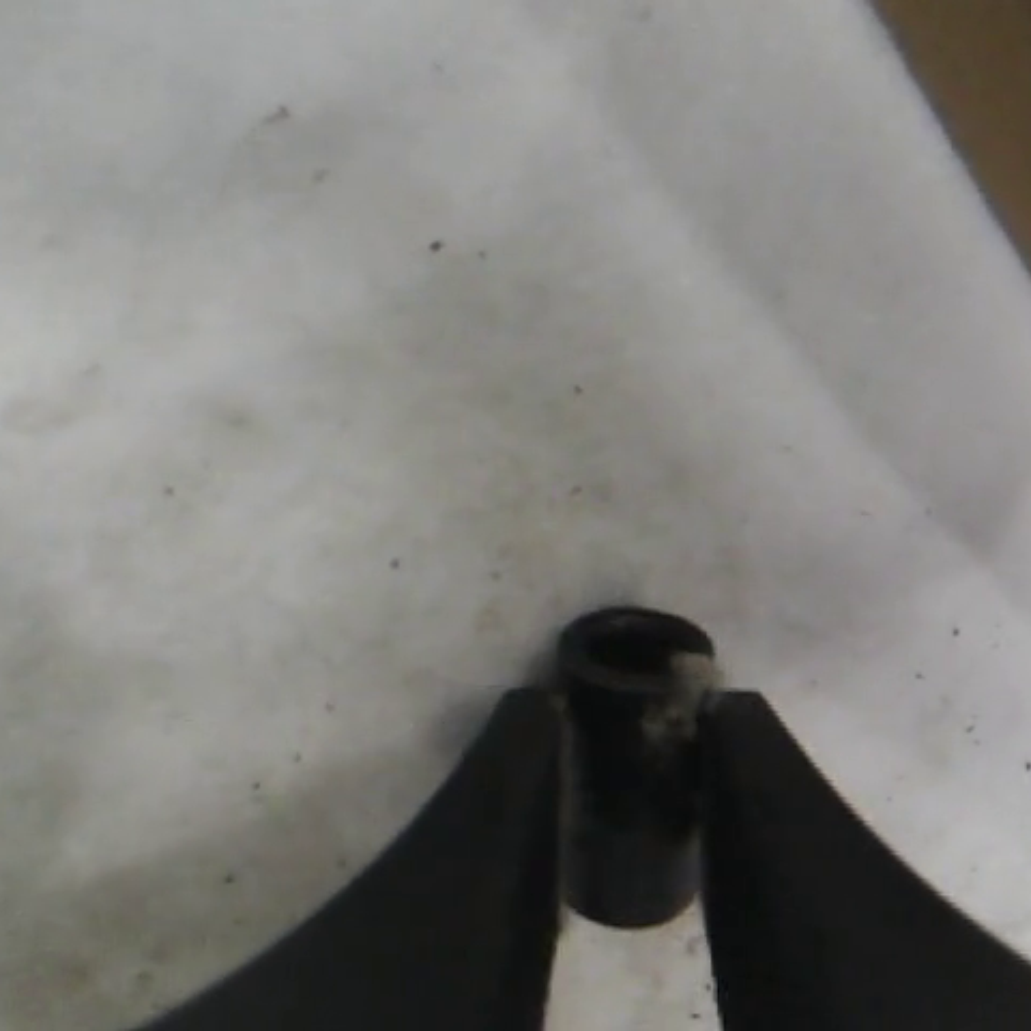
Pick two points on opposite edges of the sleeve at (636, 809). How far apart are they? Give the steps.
Real span ≈ 3.5 cm
Opposite edges: (636, 606), (636, 926)
Apparent span = 926 - 606 = 320 px
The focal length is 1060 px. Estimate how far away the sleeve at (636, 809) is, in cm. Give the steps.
Depth = focal length × real span / apparent span = 1060 × 3.5 / 320 = 11.6 cm
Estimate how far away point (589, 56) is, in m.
0.100
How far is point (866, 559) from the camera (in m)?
0.140
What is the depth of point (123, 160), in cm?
8.7
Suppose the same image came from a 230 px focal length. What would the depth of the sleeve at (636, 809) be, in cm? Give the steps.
Depth = focal length × real span / apparent span = 230 × 3.5 / 320 = 2.5 cm
